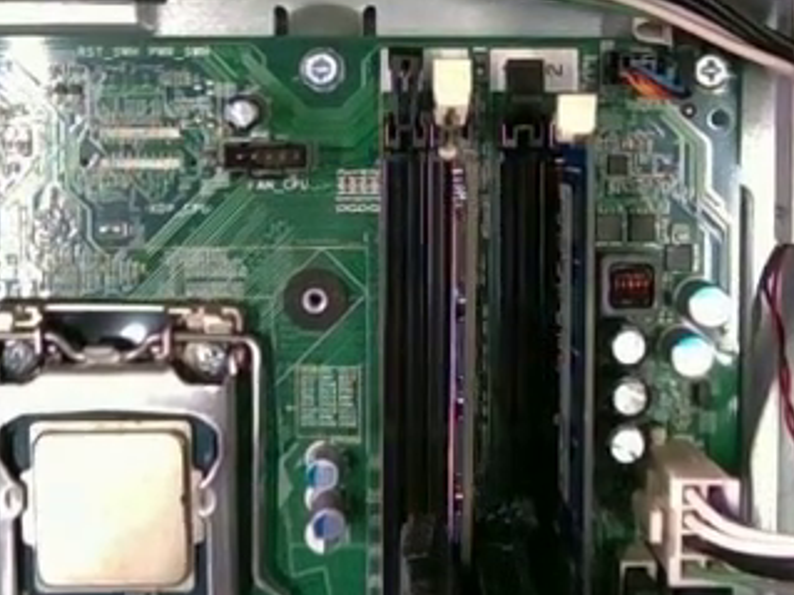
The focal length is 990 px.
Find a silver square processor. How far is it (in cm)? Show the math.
Position in the image: (108, 524)
Edges: (108, 421), (108, 591)
Size in pixels = 591 - 421 = 170 px
Actual size ≈ 3.2 cm
Distance from the camera = focal length * actual size / size in pixels = 990 * 3.2 / 170 = 18.6 cm
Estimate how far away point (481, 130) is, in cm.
18.3
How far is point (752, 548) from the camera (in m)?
0.15
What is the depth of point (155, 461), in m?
0.18
